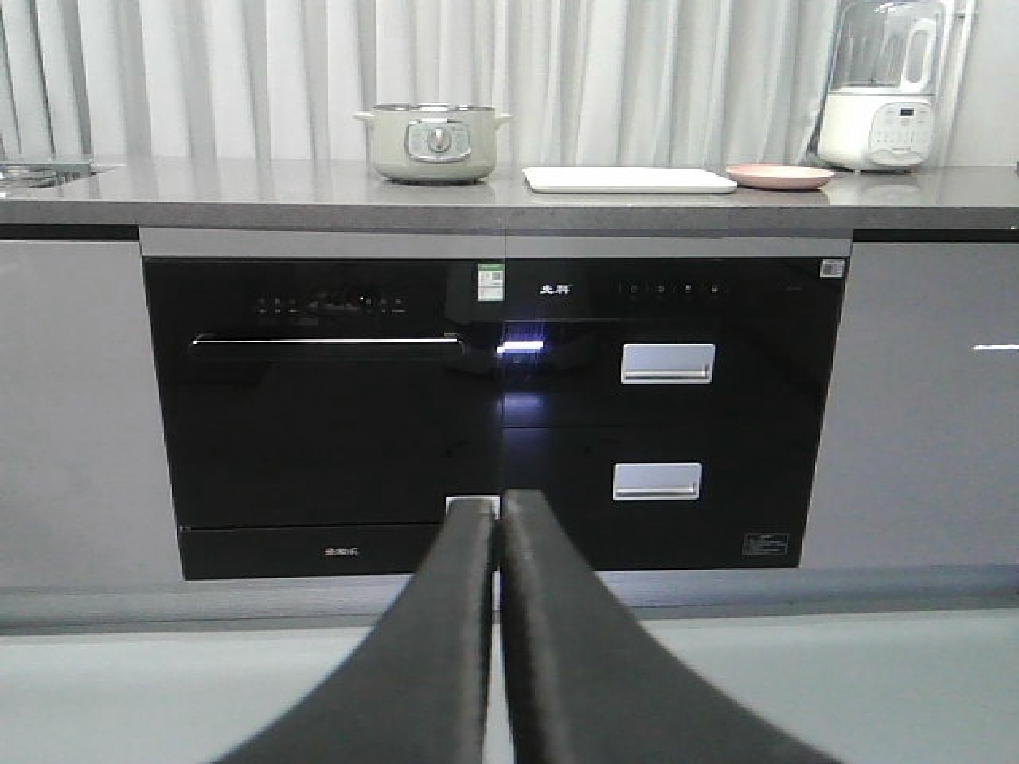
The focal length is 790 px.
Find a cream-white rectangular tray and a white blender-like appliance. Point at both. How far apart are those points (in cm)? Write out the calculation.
Cream-white rectangular tray: at (659, 175), depth ≈ 161.6 cm
White blender-like appliance: at (879, 102), depth ≈ 164.5 cm
Difference across the image ≈ 48.5 cm
Depth difference = 164.5 − 161.6 = 2.9 cm
Total distance = √(difference across the image² + depth difference²) = √(48.5² + 2.9²) = 48.6 cm
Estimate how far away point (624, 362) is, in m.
1.356
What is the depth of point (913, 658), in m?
1.456
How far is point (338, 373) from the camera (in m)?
1.322
